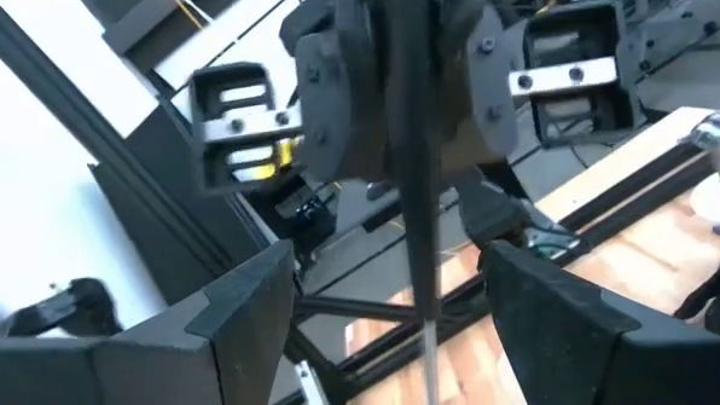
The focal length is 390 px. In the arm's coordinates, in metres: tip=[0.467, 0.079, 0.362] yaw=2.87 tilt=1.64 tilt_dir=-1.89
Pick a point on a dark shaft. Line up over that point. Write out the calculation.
Dark shaft: at (414, 200)
Spot straight below the gripper: below the image
Gap right in the image: about 0.014 m
Gap up in the image: about 0.007 m
Image right, in the arm's axes = (cos(yaw), sin(yaw)) = (cos(2.87), sin(2.87)) = (-0.963, 0.268)
Image up, in the arm's axes = (-sin(yaw), cos(yaw)) = (-0.268, -0.963)
Move = gap right * image right + gap up * image up = 0.014 * (-0.963, 0.268) + 0.007 * (-0.268, -0.963) = (-0.015, -0.003) m
Goal = tip + move = (0.467, 0.079) + (-0.015, -0.003) = (0.452, 0.076) m
Distance to move = sqrt((-0.015)^2 + (-0.003)^2) = 0.015 m
Lined up to begin with (within 0.02 m)? 0.015 < 0.02, so yes
